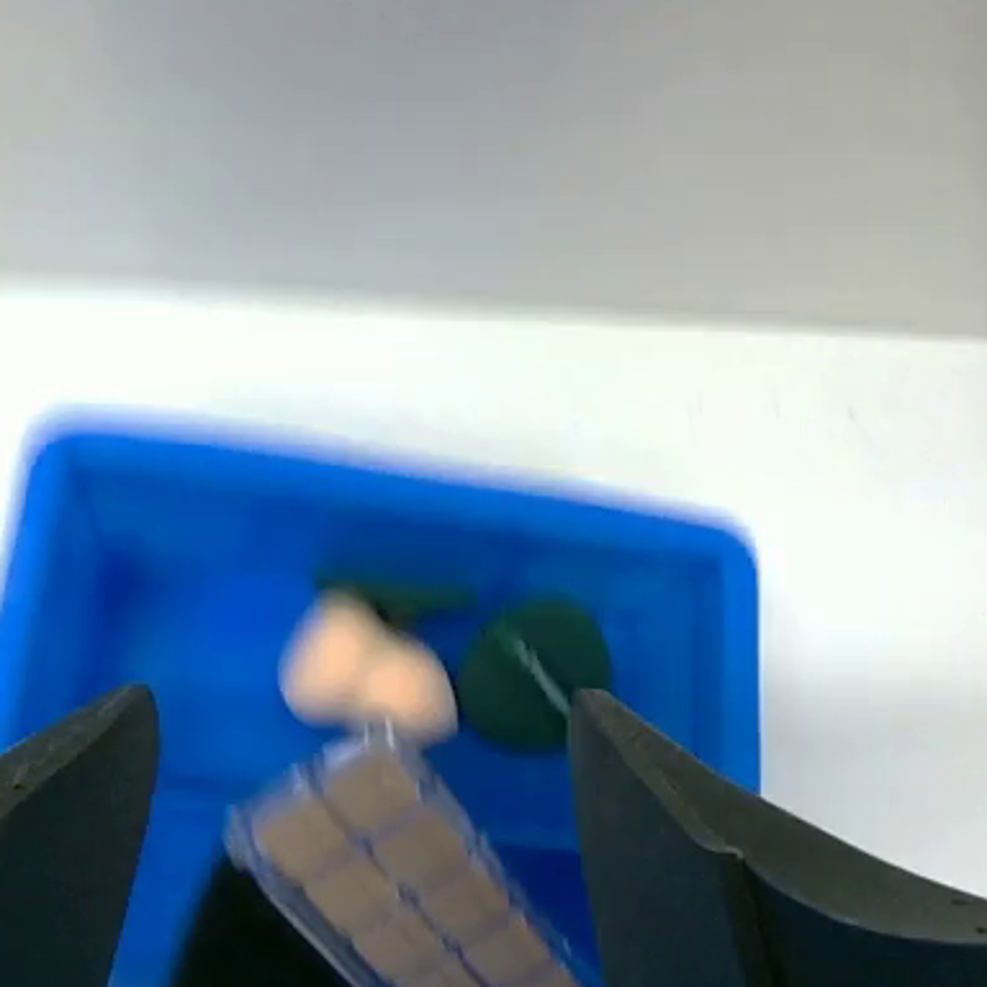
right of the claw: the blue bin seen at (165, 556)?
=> No
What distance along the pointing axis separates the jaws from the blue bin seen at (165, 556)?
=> 0.135 m
